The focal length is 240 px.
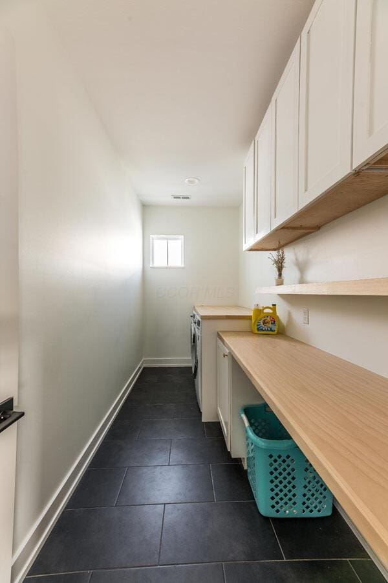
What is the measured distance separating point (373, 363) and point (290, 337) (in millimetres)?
855

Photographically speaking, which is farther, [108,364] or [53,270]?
[108,364]

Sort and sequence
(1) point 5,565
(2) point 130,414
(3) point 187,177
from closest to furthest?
(1) point 5,565, (2) point 130,414, (3) point 187,177

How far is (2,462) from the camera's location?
34.3 inches

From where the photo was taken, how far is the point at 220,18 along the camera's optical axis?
1.23 m

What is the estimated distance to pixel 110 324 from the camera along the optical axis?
227cm

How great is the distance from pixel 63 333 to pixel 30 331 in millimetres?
301

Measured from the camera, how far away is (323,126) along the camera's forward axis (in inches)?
38.5

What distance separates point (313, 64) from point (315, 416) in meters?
1.40

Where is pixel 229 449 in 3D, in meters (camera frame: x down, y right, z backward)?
(1.15, 0.26, -1.75)

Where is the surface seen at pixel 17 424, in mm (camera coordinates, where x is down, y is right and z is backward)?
(554, -734, -1002)

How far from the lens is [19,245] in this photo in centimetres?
104

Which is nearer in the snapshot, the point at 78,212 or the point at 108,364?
the point at 78,212

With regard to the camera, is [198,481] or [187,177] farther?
[187,177]

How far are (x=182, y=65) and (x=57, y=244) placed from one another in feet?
4.37

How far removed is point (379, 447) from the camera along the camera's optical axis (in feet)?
1.98

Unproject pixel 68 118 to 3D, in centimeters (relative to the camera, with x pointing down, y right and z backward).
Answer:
(-105, -76, -146)

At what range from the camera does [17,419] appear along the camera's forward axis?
2.93ft

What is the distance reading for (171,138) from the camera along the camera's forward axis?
2.21m

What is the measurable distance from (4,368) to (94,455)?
1.32 m

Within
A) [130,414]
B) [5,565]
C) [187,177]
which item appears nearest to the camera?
[5,565]

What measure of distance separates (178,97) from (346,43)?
1.23 m

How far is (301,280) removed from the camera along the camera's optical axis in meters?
1.81
